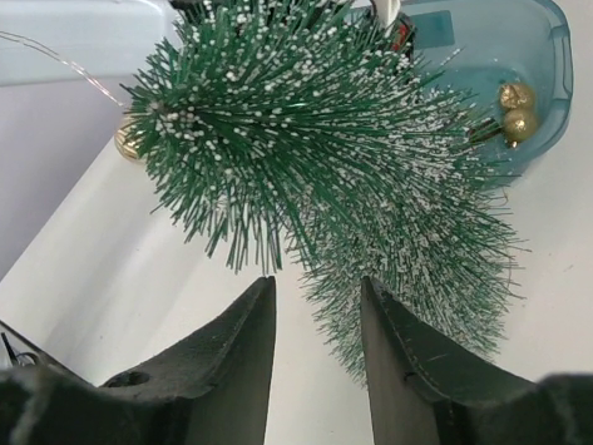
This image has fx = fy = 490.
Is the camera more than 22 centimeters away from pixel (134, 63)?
Yes.

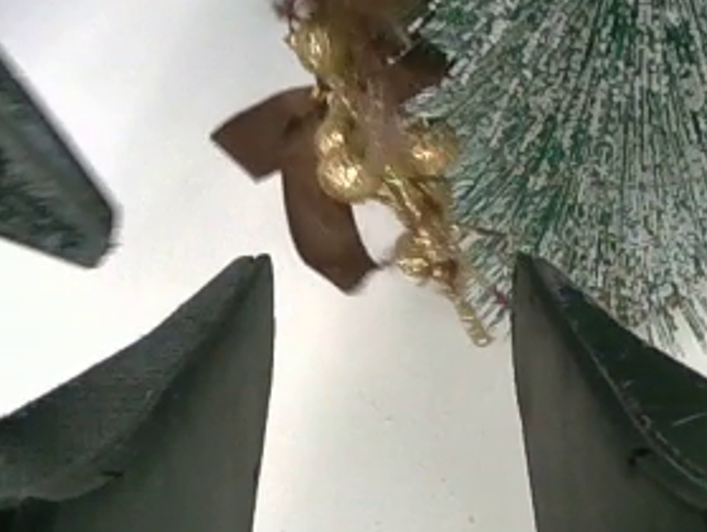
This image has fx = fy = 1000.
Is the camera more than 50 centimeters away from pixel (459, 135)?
No.

